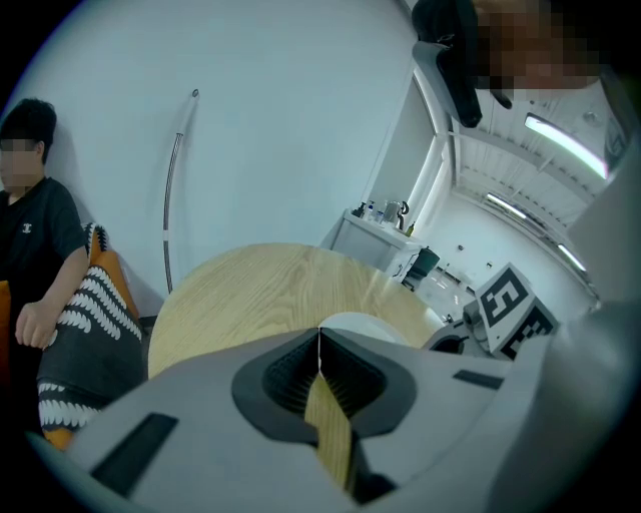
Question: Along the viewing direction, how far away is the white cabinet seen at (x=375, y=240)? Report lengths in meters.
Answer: About 0.975 meters.

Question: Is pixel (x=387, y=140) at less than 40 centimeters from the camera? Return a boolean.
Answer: False

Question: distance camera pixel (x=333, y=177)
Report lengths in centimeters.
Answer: About 88.3 centimeters.

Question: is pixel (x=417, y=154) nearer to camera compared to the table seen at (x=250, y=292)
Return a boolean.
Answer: False

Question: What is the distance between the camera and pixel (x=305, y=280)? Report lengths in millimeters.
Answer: About 335 millimeters.

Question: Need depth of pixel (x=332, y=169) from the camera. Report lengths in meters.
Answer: About 0.847 meters.

